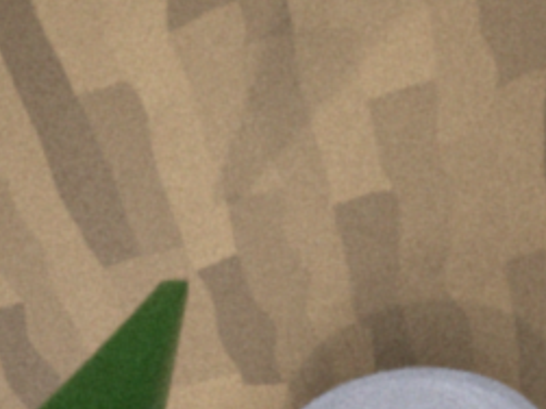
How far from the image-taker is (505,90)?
109 mm

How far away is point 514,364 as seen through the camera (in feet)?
0.442

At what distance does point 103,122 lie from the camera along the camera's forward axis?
4.19 inches

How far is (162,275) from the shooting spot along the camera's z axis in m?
0.120

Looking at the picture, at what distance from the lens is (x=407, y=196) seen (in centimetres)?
11.6

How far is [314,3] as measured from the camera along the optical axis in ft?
0.331

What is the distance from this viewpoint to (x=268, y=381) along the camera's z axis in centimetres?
13.3

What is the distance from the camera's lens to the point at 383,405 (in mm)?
133

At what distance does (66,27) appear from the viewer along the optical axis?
0.100 meters
